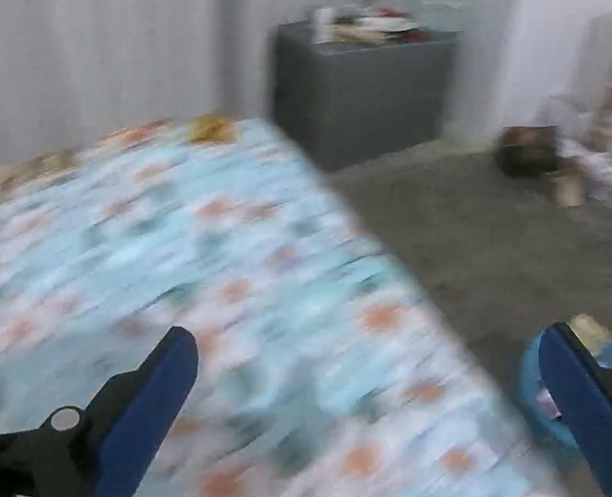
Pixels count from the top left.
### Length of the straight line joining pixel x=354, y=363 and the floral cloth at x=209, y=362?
Approximately 0.10 meters

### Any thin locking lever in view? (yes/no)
No

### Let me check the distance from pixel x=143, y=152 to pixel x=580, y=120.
Approximately 1.60 meters

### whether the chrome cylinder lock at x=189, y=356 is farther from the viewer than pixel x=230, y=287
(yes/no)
There isn't a chrome cylinder lock in this view.

